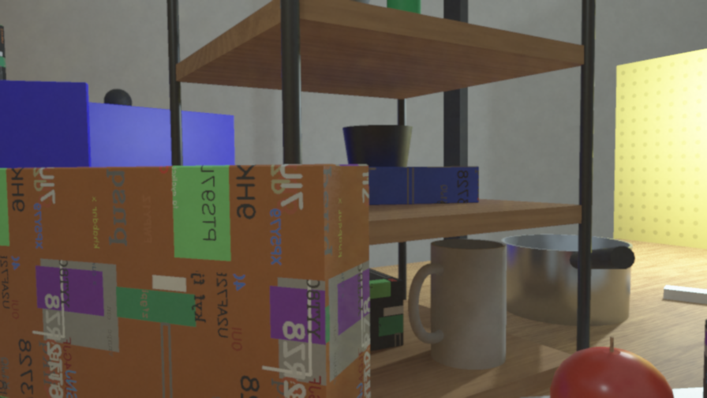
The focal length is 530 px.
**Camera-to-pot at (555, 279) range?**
66.8 cm

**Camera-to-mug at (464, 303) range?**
47.8 cm

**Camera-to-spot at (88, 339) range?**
26.6 cm

